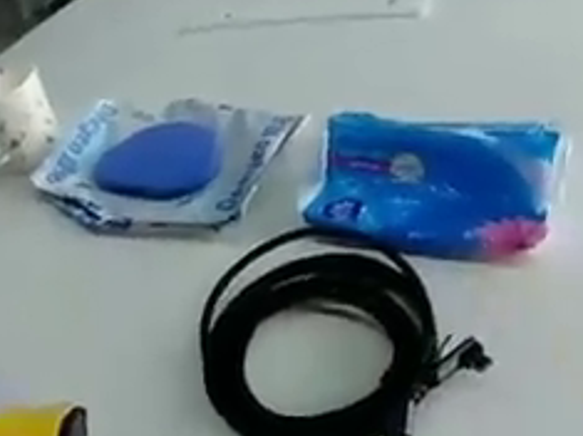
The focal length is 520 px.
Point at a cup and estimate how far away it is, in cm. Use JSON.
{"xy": [18, 115], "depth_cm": 37.8}
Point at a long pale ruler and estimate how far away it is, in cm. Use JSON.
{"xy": [303, 13], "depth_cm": 55.3}
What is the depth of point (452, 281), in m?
0.248
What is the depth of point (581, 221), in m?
0.257
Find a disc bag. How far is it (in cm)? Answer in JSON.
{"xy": [164, 162], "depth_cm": 35.6}
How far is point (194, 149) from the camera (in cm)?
36.0
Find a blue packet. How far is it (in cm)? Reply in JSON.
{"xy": [432, 182], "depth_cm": 28.7}
